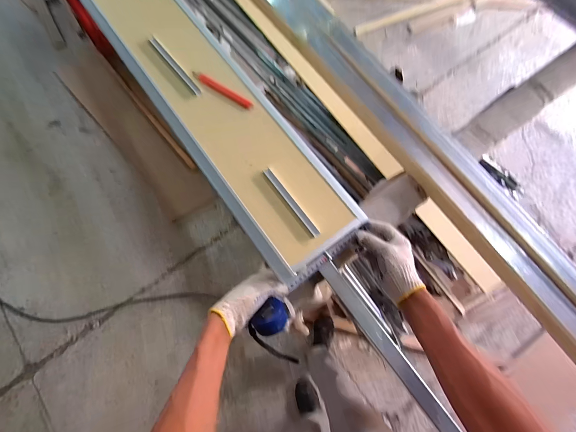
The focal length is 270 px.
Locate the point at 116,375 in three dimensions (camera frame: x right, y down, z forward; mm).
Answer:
(-835, 777, 1335)

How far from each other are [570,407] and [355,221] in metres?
1.658

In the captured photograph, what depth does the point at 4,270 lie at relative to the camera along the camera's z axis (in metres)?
1.448

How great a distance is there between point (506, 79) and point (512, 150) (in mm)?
467

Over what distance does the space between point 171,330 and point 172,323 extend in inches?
1.34

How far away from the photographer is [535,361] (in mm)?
1314

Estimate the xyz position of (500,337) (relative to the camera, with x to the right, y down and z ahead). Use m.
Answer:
(1.047, 0.598, 1.346)

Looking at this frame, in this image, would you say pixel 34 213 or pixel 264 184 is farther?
pixel 34 213

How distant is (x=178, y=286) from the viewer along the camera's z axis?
1423mm

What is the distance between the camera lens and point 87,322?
1.387 m

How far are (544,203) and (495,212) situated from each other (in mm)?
1377

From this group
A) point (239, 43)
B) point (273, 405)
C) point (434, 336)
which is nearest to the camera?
point (434, 336)

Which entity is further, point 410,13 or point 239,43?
point 410,13

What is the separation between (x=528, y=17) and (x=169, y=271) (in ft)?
9.321

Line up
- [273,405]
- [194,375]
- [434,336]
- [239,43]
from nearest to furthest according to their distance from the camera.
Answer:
[194,375], [434,336], [273,405], [239,43]

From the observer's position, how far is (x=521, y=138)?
63.60 inches

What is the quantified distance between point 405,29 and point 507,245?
1835 millimetres

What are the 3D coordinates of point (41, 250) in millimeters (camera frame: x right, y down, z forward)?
(-1299, 184, 1445)

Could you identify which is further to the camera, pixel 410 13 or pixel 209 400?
pixel 410 13

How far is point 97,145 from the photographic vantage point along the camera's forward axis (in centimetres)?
161.5

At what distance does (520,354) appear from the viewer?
4.378ft

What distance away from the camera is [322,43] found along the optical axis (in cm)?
68.6

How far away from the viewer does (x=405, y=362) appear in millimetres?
480
